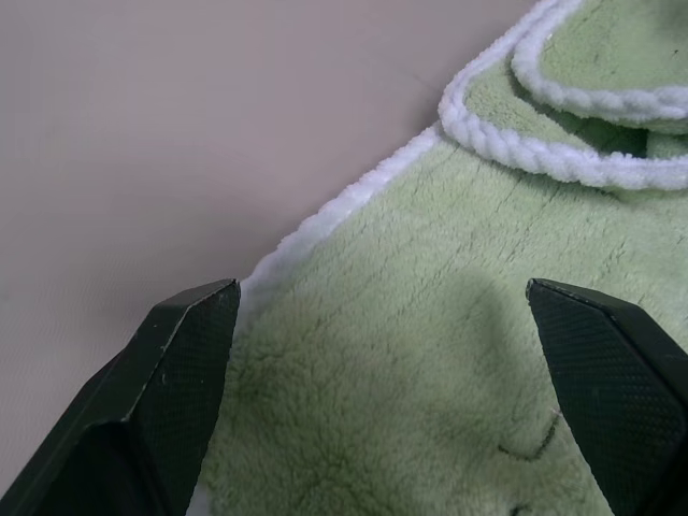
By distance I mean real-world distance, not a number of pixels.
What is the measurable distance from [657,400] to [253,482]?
7.3 centimetres

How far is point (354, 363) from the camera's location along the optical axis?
102 millimetres

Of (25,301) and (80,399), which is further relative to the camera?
(25,301)

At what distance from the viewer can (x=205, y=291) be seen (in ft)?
0.27

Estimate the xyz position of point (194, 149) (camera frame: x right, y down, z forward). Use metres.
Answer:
(-0.049, -0.036, 0.139)

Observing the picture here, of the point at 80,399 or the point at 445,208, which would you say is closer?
the point at 80,399

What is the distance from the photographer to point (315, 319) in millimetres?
105

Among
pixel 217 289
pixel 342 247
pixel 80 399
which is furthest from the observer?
pixel 342 247

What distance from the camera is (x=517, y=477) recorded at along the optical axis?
0.306 ft

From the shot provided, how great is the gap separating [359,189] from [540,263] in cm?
5.5

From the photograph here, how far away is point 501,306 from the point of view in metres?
0.11

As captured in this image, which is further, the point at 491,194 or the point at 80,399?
the point at 491,194

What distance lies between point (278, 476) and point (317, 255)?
5.4 centimetres

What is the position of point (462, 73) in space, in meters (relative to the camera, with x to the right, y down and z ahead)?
(0.040, -0.063, 0.142)

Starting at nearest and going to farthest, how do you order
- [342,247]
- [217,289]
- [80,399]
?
1. [80,399]
2. [217,289]
3. [342,247]

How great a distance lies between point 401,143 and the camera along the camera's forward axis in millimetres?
153

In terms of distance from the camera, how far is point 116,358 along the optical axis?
2.60 inches

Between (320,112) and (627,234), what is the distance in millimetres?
106

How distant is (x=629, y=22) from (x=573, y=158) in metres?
0.07

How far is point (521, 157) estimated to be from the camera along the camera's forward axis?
124 millimetres

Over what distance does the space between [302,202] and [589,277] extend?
0.282 ft

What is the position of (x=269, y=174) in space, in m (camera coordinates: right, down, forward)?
(-0.024, -0.028, 0.138)

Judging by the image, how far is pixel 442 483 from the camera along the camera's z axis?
9.2cm
